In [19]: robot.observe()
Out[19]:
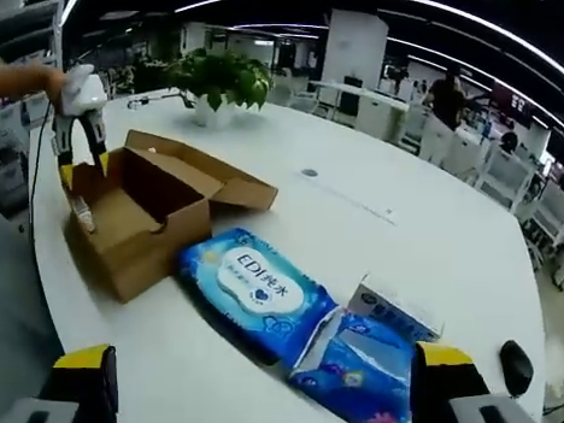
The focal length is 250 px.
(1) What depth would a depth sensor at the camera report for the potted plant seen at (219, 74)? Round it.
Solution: About 0.69 m from the camera.
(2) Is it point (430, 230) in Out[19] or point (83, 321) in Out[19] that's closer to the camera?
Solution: Looks like point (83, 321) in Out[19].
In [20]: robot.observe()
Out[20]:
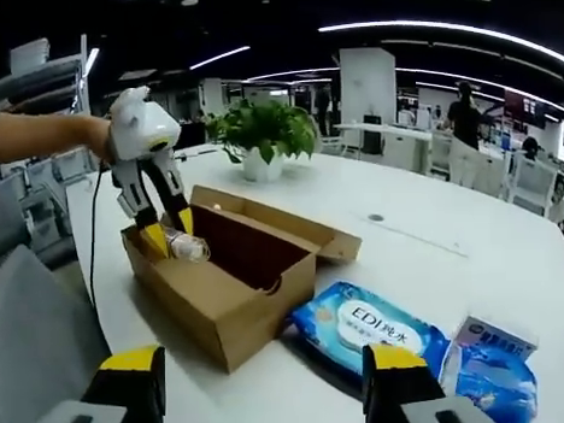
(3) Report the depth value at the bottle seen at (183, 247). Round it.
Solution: Its depth is about 0.27 m.
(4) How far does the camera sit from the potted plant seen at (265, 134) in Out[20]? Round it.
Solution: Close to 0.78 m.
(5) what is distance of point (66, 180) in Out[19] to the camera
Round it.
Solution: 0.30 m or so.
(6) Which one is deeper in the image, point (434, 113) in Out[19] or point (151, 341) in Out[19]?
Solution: point (434, 113) in Out[19]
